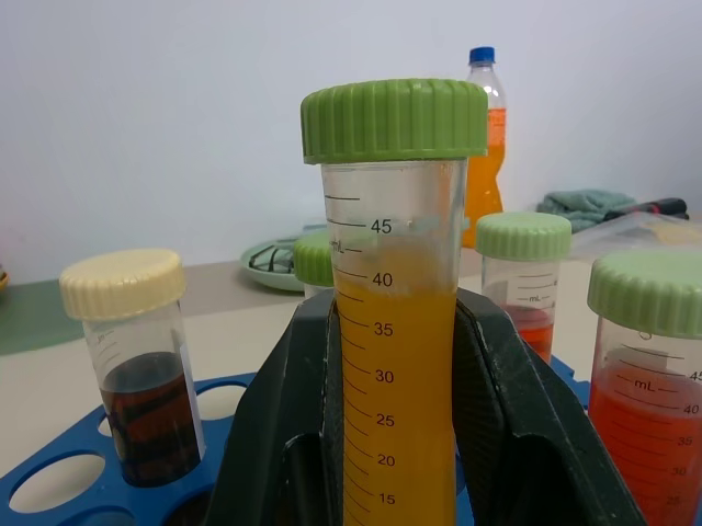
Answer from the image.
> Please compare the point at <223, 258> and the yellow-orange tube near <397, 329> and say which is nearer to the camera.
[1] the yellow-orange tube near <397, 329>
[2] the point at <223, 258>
1
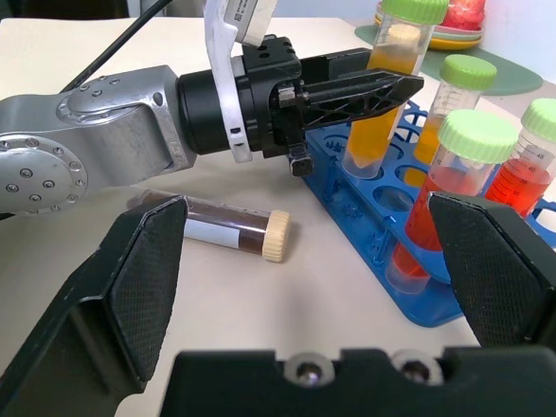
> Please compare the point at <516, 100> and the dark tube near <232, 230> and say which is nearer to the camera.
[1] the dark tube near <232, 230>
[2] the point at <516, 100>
1
